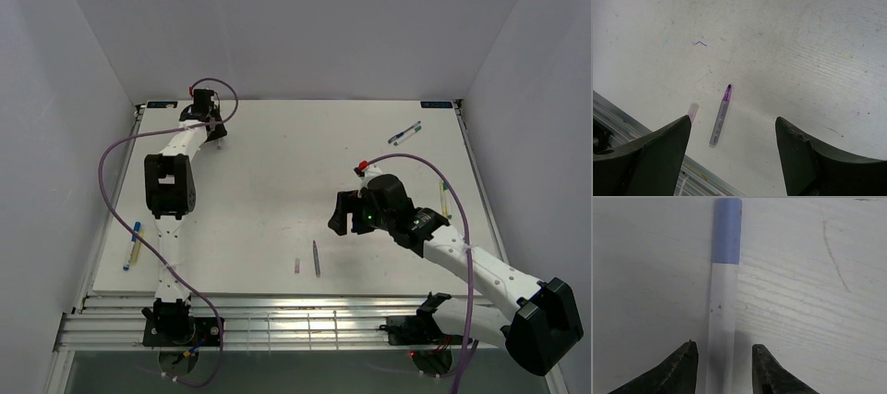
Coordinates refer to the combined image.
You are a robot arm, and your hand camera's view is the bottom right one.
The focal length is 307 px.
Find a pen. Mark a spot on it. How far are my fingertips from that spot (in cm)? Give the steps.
Where the fingertips would meet: at (723, 351), depth ≈ 14.9 cm
Pen: at (723, 321), depth ≈ 15.0 cm
Forward = object depth − fingertip depth = 15.0 − 14.9 = 0.1 cm
Right of the fingertips ≈ 0.0 cm
Down from the fingertips ≈ -1.4 cm
Total distance = √(forward² + right² + down²) = √(0.1² + 0.0² + (-1.4)²) = 1.4 cm
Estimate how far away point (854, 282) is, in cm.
16.1
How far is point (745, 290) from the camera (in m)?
0.155
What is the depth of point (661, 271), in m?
0.148
